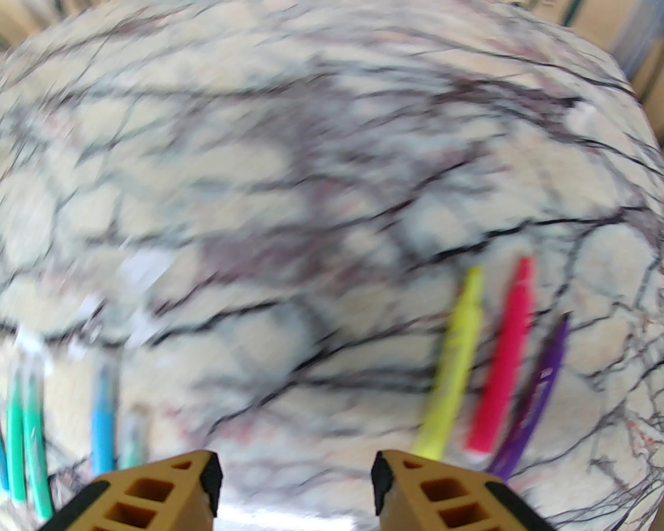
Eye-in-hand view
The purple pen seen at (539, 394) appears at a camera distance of 149mm.
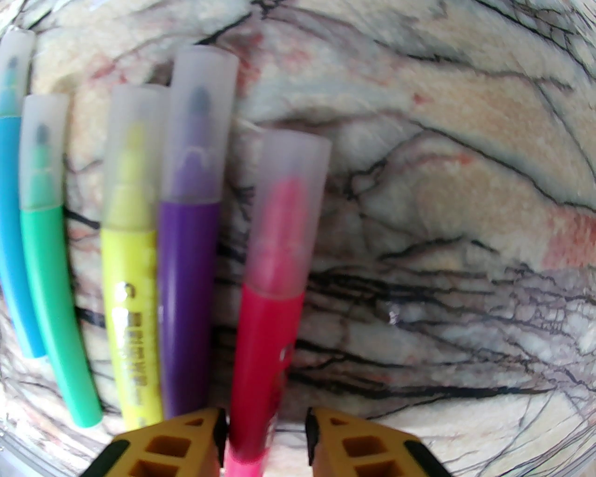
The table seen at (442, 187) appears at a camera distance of 70mm.
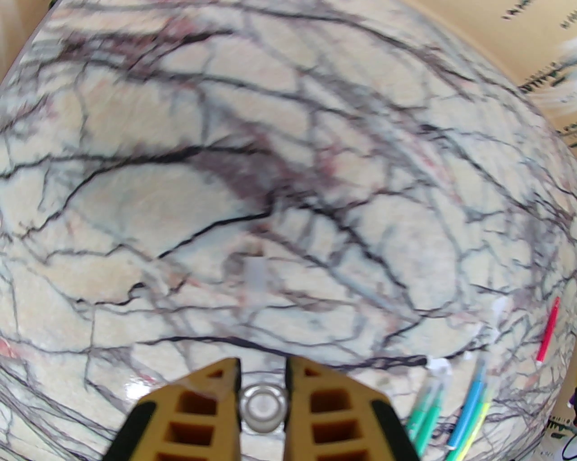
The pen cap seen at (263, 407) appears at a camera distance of 64mm.
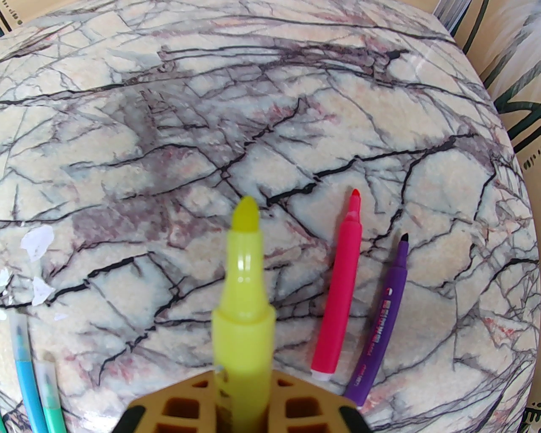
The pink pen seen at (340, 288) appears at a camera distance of 155mm.
